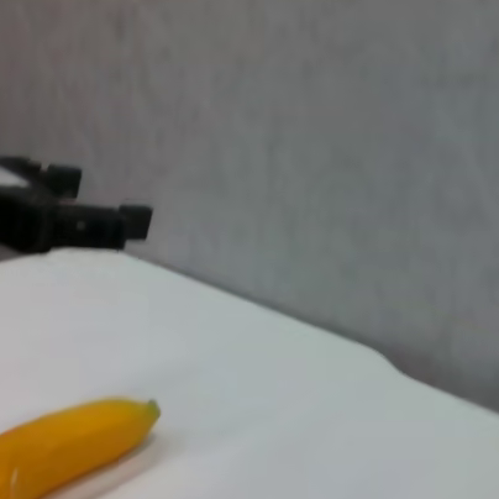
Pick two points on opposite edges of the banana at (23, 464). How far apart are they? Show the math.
True span ≈ 4.2 cm
Opposite edges: (1, 433), (45, 494)
Span in the image = √((45 − 1)² + (494 − 433)²) = 75 px
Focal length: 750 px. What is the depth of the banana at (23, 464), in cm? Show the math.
Depth = focal length × true span ÷ span in the image = 750 × 4.2 ÷ 75 = 42.0 cm
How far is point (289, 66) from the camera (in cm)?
66.8
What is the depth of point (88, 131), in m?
0.872
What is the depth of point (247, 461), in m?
0.478
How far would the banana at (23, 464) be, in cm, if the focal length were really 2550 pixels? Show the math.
Depth = focal length × true span ÷ span in the image = 2550 × 4.2 ÷ 75 = 142.8 cm
